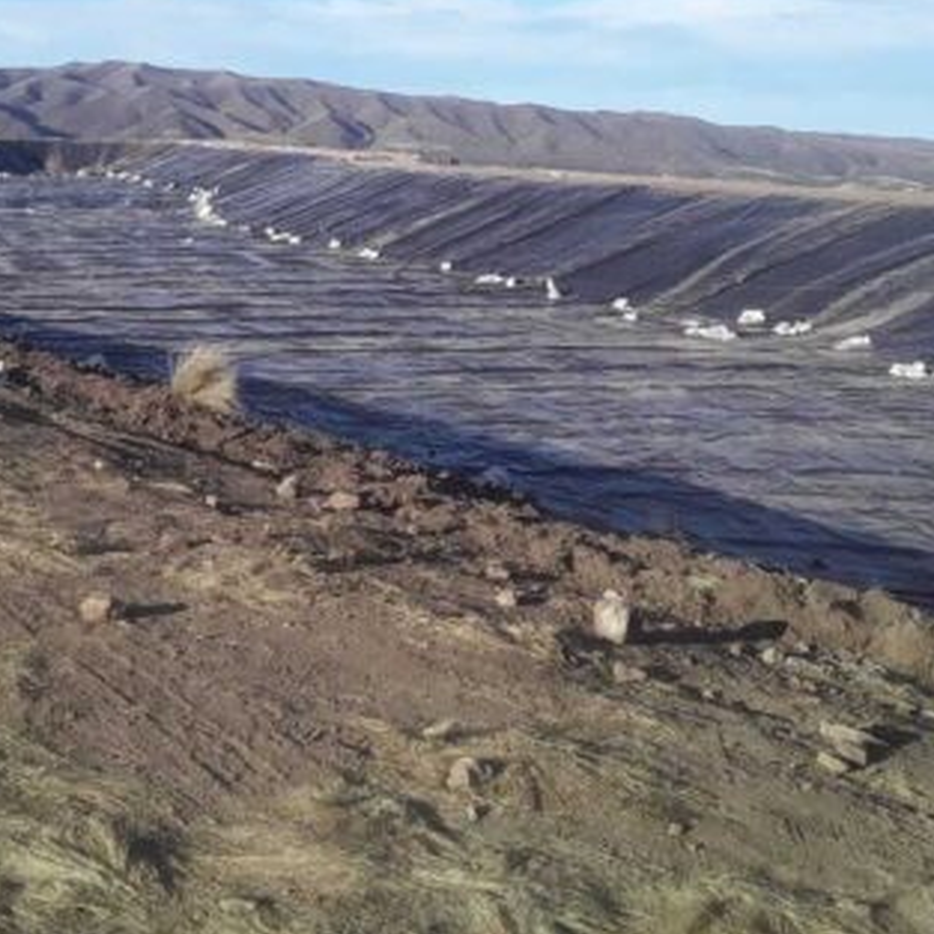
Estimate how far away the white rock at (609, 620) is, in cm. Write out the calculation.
Edge pixels: (612, 589), (612, 643)
Actual size ≈ 25.3 cm
Size in pixels = 643 - 589 = 54 px
Focal length ≈ 1390 px
Depth = focal length * actual size / size in pixels = 1390 * 25.3 / 54 = 651.2 cm
